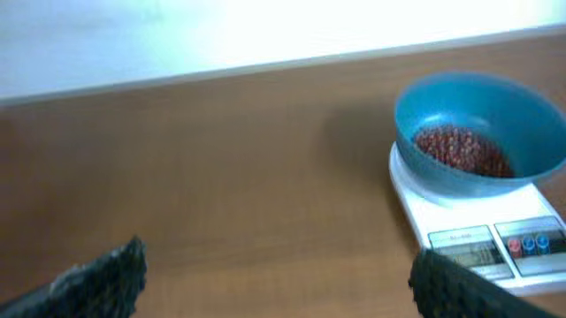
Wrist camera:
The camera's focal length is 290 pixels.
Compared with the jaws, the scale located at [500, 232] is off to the right.
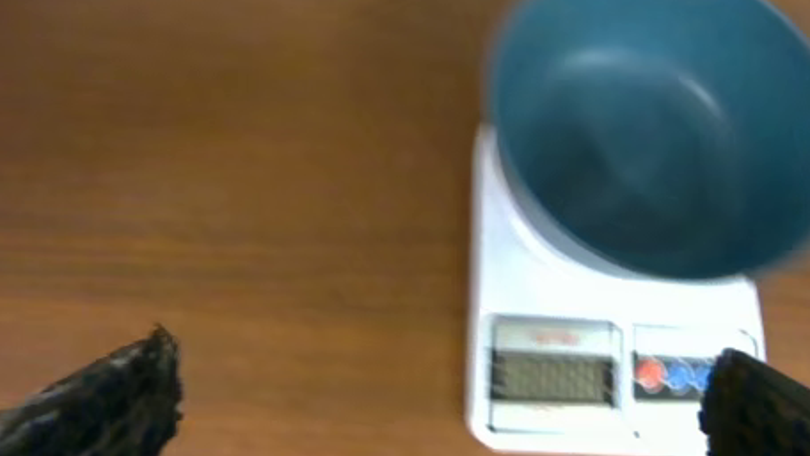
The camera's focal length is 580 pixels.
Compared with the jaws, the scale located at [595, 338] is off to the right.
